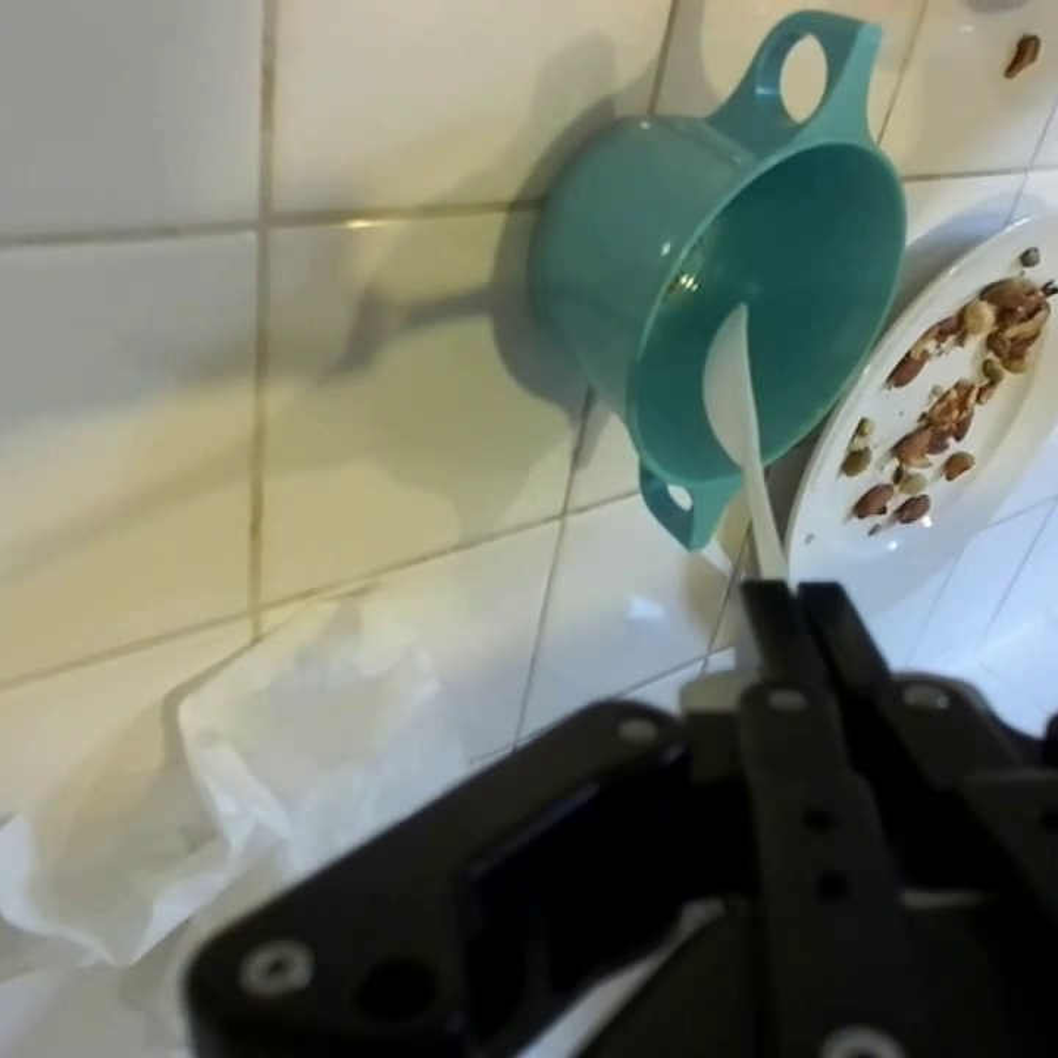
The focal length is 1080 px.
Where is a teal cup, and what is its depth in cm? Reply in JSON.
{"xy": [600, 278], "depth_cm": 26.0}
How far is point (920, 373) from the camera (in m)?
0.46
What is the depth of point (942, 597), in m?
0.68
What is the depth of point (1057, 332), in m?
0.51
